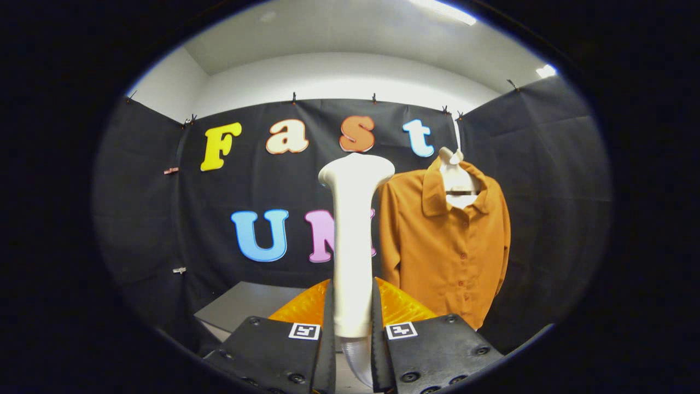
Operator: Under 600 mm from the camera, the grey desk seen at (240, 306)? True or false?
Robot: True.
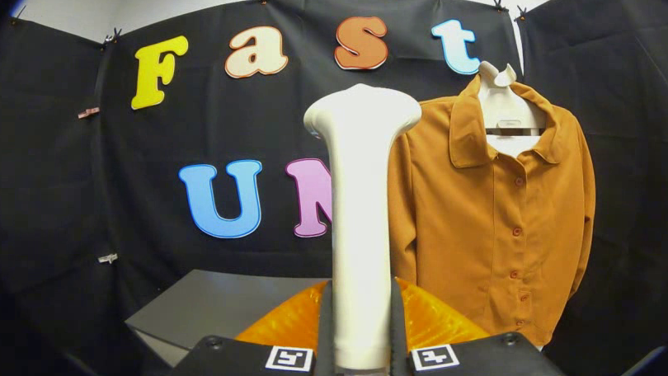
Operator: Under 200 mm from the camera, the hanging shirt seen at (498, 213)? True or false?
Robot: False.
